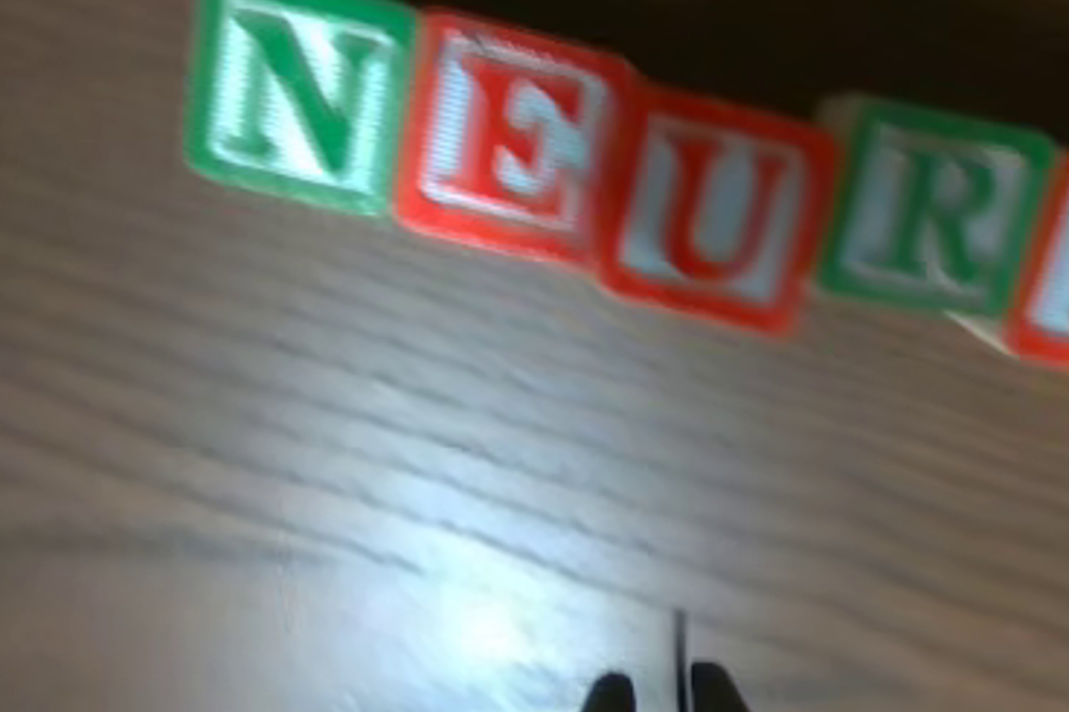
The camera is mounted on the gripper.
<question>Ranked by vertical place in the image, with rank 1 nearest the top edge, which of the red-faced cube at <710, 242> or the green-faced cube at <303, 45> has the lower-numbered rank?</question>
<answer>the green-faced cube</answer>
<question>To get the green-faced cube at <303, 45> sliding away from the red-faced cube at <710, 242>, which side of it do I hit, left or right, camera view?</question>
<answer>right</answer>
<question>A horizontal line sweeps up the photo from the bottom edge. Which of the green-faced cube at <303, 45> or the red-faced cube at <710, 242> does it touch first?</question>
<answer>the red-faced cube</answer>
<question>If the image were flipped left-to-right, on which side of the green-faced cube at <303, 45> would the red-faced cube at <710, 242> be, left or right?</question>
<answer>left</answer>
